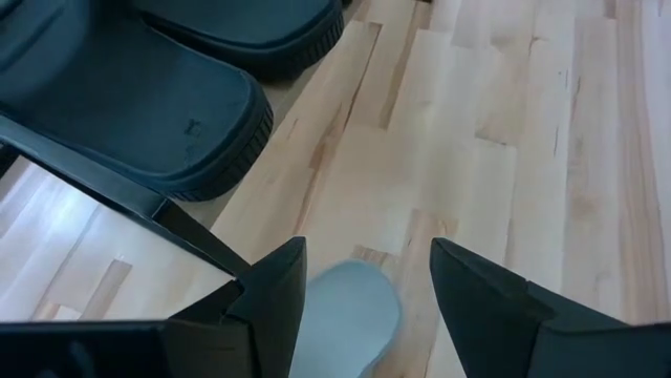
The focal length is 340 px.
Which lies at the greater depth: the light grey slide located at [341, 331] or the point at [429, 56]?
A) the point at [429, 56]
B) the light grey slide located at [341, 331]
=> A) the point at [429, 56]
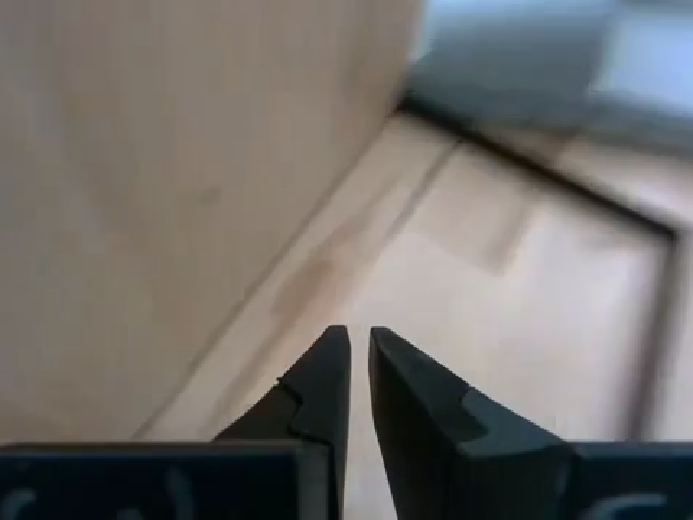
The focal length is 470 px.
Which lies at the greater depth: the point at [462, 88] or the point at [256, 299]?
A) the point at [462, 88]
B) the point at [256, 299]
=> A) the point at [462, 88]
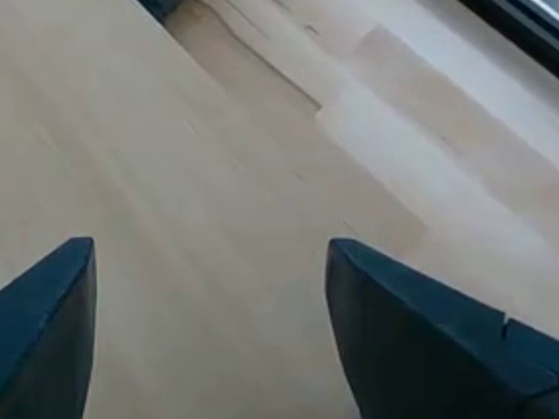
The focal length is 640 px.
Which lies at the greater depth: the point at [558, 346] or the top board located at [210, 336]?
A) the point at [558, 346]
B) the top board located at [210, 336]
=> B) the top board located at [210, 336]
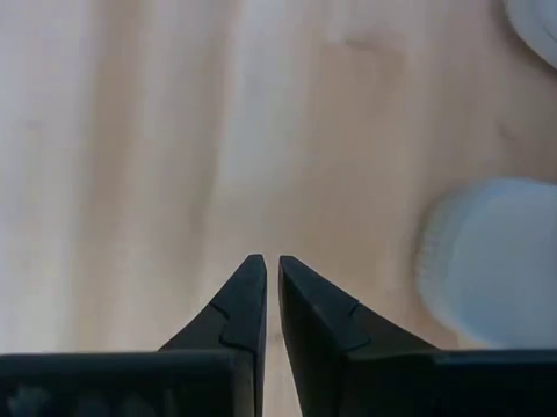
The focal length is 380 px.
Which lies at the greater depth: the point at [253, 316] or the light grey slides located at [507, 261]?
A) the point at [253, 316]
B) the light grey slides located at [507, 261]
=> B) the light grey slides located at [507, 261]
